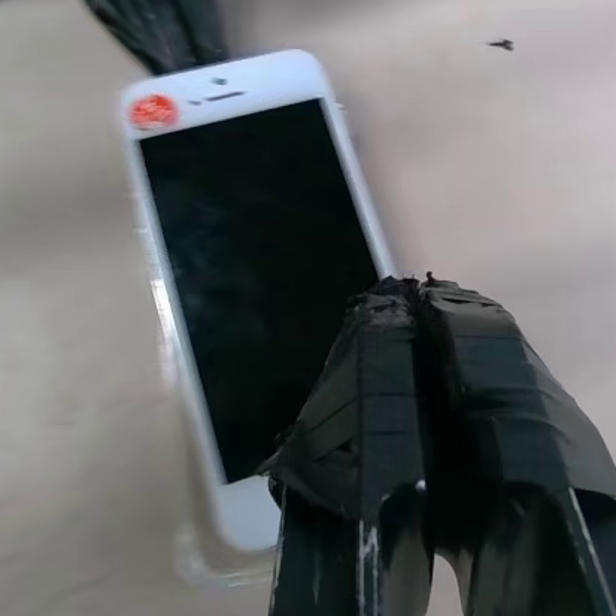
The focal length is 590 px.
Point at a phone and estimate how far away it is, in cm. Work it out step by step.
Location: (264, 234)
Edge pixels: (168, 324), (393, 264)
Apparent span = √((393 - 168)² + (324 - 264)²) = 233 px
Real span ≈ 6.1 cm
Distance from the camera = focal length · real span / apparent span = 590 · 6.1 / 233 = 15.4 cm
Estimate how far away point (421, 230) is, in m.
0.170
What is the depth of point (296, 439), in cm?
6.6
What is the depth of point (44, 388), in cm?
14.5
